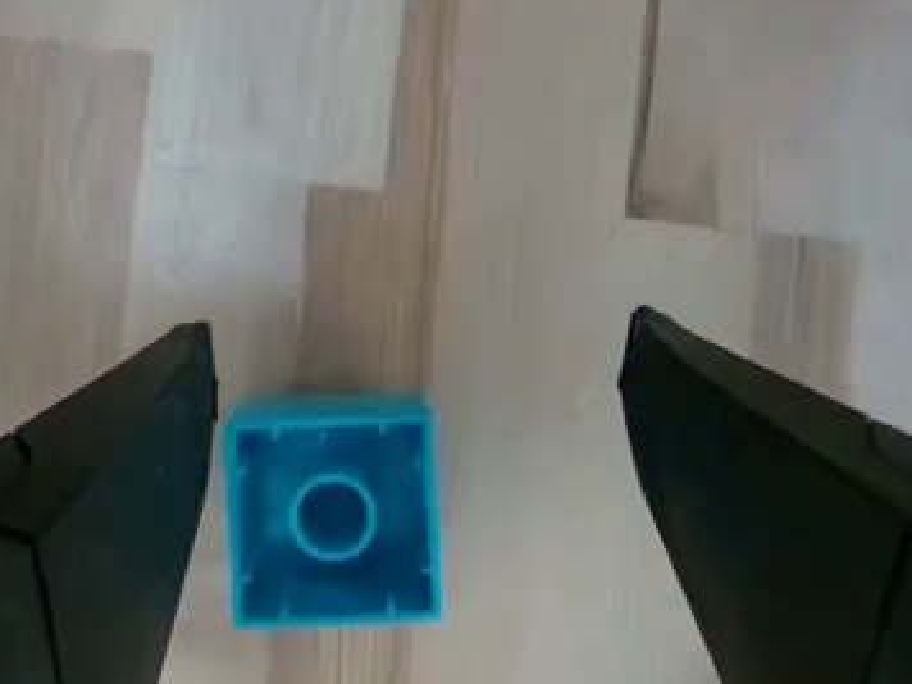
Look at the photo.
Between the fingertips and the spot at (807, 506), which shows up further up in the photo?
the fingertips
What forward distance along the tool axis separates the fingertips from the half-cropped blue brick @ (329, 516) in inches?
approximately 0.4 inches
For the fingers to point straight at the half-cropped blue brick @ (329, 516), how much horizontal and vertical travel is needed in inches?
left 0.6 inches / down 1.3 inches
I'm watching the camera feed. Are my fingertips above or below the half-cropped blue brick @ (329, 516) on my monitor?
above
